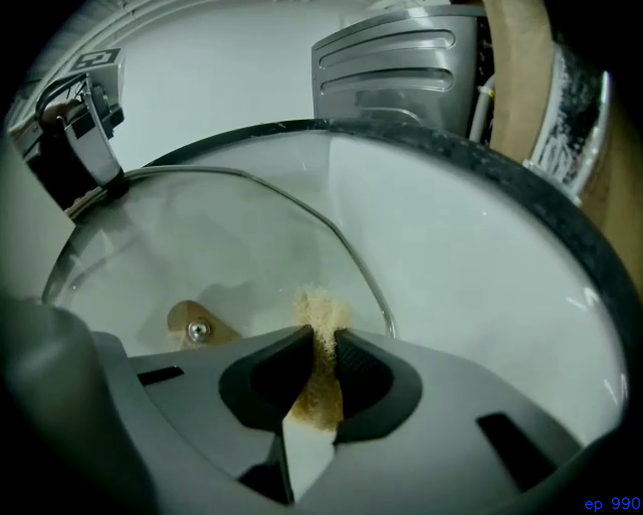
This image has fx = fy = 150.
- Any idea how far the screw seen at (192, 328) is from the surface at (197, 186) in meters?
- about 0.153 m
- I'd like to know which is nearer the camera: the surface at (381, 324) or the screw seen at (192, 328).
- the screw seen at (192, 328)
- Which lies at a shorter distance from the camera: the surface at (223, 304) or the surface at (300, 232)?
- the surface at (223, 304)
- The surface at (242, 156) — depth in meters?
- about 0.145 m
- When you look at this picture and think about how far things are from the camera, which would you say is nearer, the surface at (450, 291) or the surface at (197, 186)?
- the surface at (450, 291)
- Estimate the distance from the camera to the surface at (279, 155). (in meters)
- about 0.160 m
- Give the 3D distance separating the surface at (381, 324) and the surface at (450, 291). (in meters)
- about 0.078 m
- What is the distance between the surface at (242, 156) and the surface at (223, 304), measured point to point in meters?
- about 0.164 m
